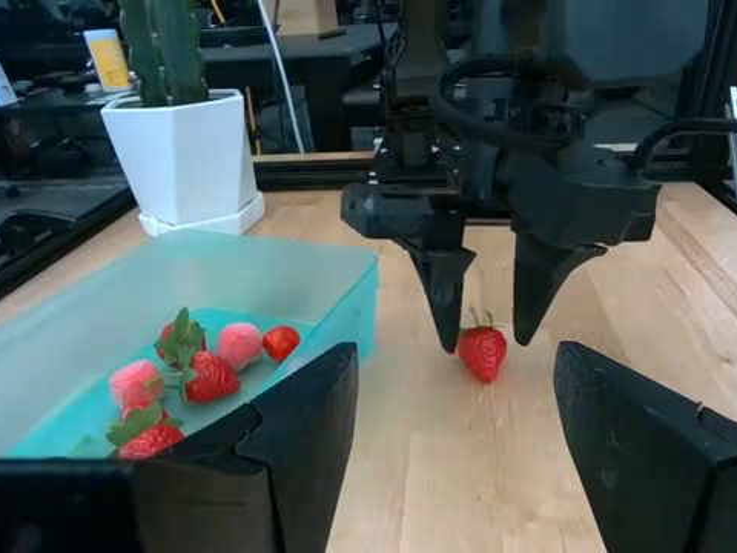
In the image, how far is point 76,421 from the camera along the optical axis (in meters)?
0.328

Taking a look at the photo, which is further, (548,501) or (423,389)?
(423,389)

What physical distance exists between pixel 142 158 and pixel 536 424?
44.0 cm

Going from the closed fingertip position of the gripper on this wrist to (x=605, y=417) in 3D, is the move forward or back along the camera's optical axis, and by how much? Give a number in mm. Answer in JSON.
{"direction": "back", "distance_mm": 30}

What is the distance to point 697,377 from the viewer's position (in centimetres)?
30.2

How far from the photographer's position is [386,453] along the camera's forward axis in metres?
0.279

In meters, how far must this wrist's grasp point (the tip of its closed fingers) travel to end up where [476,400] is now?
0.214

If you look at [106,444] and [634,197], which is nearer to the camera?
[634,197]

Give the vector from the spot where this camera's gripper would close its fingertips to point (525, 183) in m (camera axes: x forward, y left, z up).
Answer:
(0.138, -0.059, 0.067)

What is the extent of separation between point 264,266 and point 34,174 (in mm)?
3935

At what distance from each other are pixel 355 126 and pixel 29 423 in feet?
2.577

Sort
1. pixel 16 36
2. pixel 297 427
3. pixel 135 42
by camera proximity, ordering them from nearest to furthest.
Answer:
1. pixel 297 427
2. pixel 135 42
3. pixel 16 36

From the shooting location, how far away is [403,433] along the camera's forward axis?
29.1 cm

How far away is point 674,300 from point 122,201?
2.096ft

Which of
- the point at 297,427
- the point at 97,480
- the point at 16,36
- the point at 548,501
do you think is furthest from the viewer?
the point at 16,36

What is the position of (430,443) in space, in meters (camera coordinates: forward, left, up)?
(0.282, -0.036, -0.096)

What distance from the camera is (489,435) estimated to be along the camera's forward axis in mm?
282

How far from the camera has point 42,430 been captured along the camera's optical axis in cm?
32.4

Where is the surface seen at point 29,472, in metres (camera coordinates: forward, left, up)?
(0.036, 0.023, -0.014)

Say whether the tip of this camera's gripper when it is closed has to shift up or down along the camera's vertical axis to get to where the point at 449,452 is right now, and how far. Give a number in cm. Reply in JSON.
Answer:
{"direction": "down", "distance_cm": 7.9}

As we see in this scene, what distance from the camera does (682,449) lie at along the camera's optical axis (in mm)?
59

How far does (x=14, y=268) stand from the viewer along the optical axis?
0.509m

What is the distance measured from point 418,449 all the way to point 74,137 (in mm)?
3928

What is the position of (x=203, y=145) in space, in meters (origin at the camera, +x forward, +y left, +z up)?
(0.509, 0.162, 0.130)

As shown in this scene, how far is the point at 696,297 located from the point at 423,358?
23.5cm

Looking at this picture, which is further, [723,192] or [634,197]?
[723,192]

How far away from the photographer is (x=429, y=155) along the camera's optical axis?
64.9 centimetres
